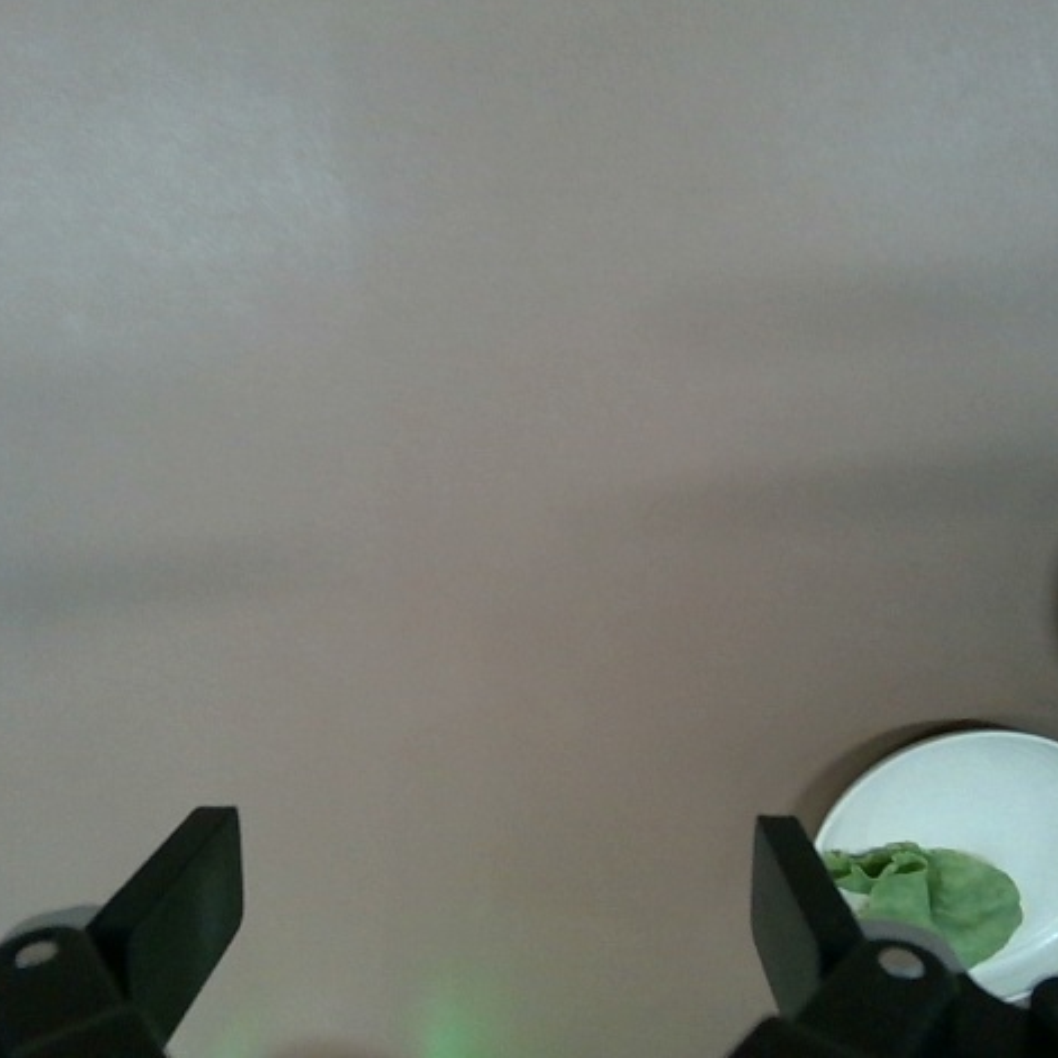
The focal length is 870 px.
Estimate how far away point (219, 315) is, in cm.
43.3
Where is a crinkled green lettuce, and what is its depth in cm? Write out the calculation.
Position in the image: (942, 890)
Opposite edges: (842, 851), (1013, 931)
Span in the image = √((1013 − 842)² + (931 − 851)²) = 189 px
True span ≈ 12.1 cm
Depth = focal length × true span ÷ span in the image = 870 × 12.1 ÷ 189 = 55.7 cm
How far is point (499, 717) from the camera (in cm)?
50.9
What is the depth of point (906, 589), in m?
0.485
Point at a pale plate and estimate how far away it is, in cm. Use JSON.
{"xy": [1023, 800], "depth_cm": 52.3}
